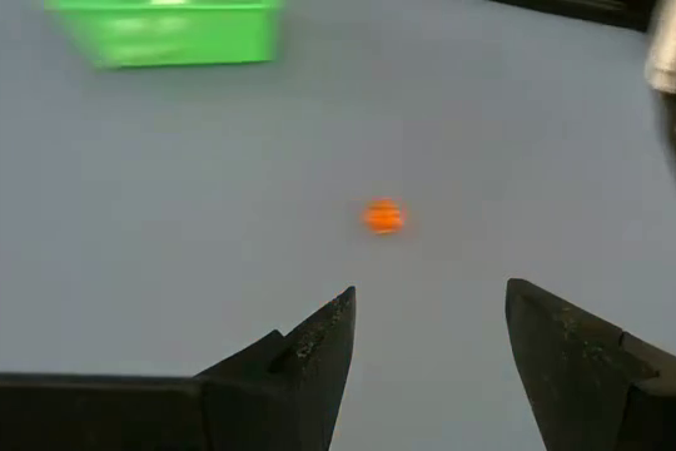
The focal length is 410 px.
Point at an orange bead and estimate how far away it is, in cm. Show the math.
Location: (383, 217)
Edge pixels: (363, 216), (403, 216)
Apparent size = 403 - 363 = 40 px
Real size ≈ 2.8 cm
Distance = focal length * real size / apparent size = 410 * 2.8 / 40 = 28.7 cm
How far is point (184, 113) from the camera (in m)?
0.311
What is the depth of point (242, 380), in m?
0.058
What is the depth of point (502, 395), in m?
0.230
